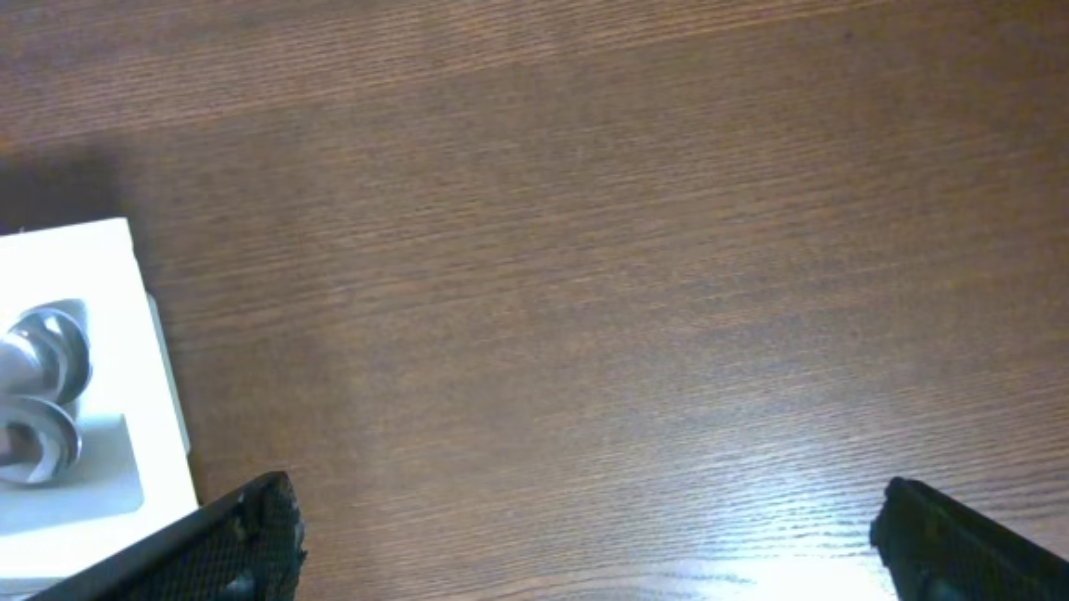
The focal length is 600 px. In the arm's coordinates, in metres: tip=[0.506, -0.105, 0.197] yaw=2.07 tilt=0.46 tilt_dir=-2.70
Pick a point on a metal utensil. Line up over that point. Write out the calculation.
Metal utensil: at (39, 433)
Spot straight below the gripper: (578, 368)
Gap right in the picture ≈ -0.224 m
Gap up in the picture ≈ -0.025 m
Picture right, in the arm's axes = (cos(yaw), sin(yaw)) = (cos(2.07), sin(2.07)) = (-0.479, 0.878)
Picture up, in the arm's axes = (-sin(yaw), cos(yaw)) = (-0.878, -0.479)
Move = gap right × picture right + gap up × picture up = -0.224 × (-0.479, 0.878) + (-0.025) × (-0.878, -0.479) = (0.129, -0.185) m
New position = tip + move = (0.506, -0.105) + (0.129, -0.185) = (0.635, -0.290) m
Length of the move = √(0.129² + (-0.185)²) = 0.226 m
Lined up before moving (within 0.02 m)? 0.226 ≥ 0.02, so no
